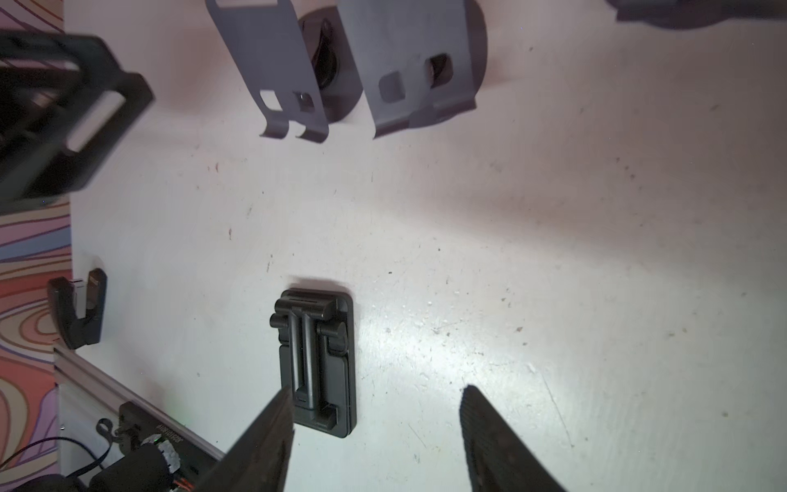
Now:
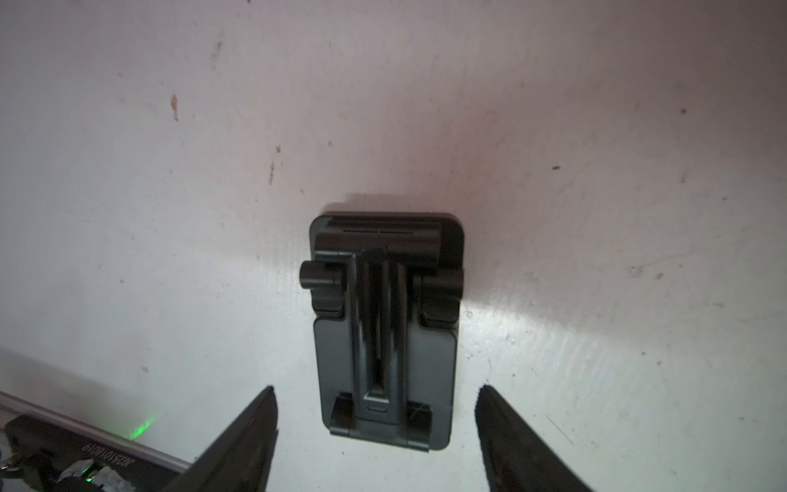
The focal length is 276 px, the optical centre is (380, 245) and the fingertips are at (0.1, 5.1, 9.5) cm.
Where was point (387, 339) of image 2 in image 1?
[307, 359]
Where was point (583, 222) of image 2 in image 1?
[406, 301]
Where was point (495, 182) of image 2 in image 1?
[364, 278]
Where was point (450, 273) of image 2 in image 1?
[337, 324]
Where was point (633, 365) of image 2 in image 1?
[447, 390]
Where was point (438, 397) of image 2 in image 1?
[339, 400]
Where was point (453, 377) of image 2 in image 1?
[346, 386]
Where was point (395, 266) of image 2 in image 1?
[309, 319]
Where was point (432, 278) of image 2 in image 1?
[325, 327]
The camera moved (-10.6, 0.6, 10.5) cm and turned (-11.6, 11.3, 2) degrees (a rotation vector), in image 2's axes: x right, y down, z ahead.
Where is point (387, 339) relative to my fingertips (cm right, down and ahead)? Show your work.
Match in image 1: (307, 359)
Lens distortion: small
Corrected for the turn = (307, 359) rotated by (11.6, -11.3, -2) degrees = (255, 307)
Parallax in x = 255 - 387 = -132 px
Pixels from centre = 255 - 380 = -125 px
Depth = (focal length · move right - pixels from centre · move ahead) / parallax = (276 · (-10.6) - (-125) · 10.5) / (-132) = (-2925.6 - (-1312.5)) / (-132) = -1613.1 / (-132) = 12.2 cm
Right of the camera ≈ 0.3 cm
Down from the camera ≈ 3.9 cm
From the fingertips = (right, down, depth) - fingertips = (0.3, 3.9, 12.2) - (0.1, 5.1, 9.5) = (0.2, -1.2, 2.7) cm
Is that point where the fingertips would close? no
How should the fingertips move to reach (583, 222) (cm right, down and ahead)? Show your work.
Match in image 1: (406, 301)
Lens distortion: small
Corrected for the turn = (406, 301) rotated by (11.6, -11.3, -2) degrees = (352, 244)
Parallax in x = 352 - 583 = -231 px
Pixels from centre = 352 - 380 = -28 px
Depth = (focal length · move right - pixels from centre · move ahead) / parallax = (276 · (-10.6) - (-28) · 10.5) / (-231) = (-2925.6 - (-294)) / (-231) = -2631.6 / (-231) = 11.4 cm
Right of the camera = (x - centre x) · depth / focal length = (583 - 380) · 11.4 / 276 = 8.4 cm
Down from the camera = (y - centre y) · depth / focal length = (222 - 245) · 11.4 / 276 = -0.9 cm
From the fingertips = (right, down, depth) - fingertips = (8.4, -0.9, 11.4) - (0.1, 5.1, 9.5) = (8.3, -6.0, 1.9) cm
Is that point where the fingertips would close? no
